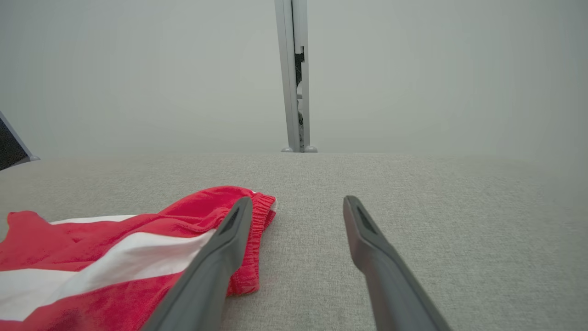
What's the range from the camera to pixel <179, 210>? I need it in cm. 20.5 centimeters from the camera.
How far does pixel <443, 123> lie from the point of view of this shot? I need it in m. 0.598 meters.
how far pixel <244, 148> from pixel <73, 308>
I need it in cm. Roughly 60.0 centimeters in a straight line.
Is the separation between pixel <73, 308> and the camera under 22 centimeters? Yes.
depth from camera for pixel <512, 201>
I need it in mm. It's 258 millimeters away.
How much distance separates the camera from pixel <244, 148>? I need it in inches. Its depth is about 27.3 inches.
